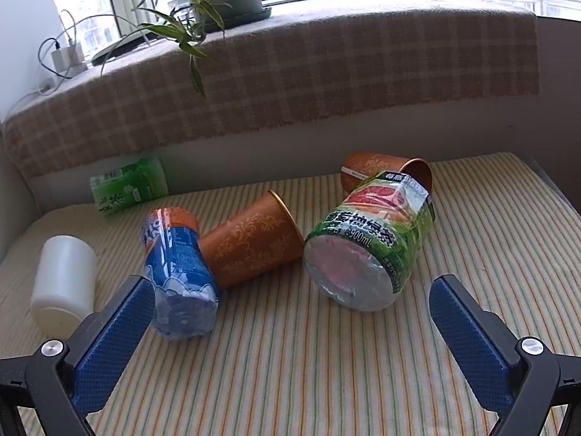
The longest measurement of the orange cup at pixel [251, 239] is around 8.5 centimetres.
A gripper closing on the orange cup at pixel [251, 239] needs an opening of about 5.9 centimetres.
